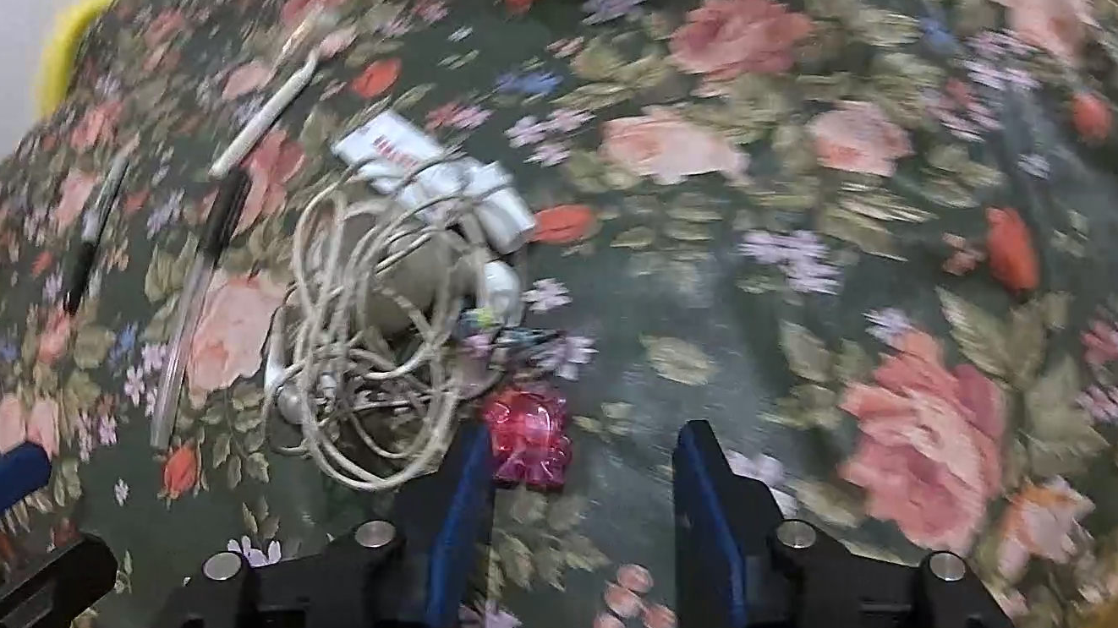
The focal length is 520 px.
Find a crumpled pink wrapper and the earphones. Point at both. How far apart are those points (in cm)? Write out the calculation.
Crumpled pink wrapper: at (528, 438), depth ≈ 12.6 cm
Earphones: at (375, 332), depth ≈ 13.7 cm
Offset in the image plane ≈ 5.1 cm
Depth offset = 13.7 − 12.6 = 1.1 cm
Straight-line distance = √(offset in the image plane² + depth offset²) = √(5.1² + 1.1²) = 5.2 cm
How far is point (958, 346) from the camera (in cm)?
12.2
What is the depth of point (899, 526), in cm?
10.2
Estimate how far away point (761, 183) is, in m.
0.157
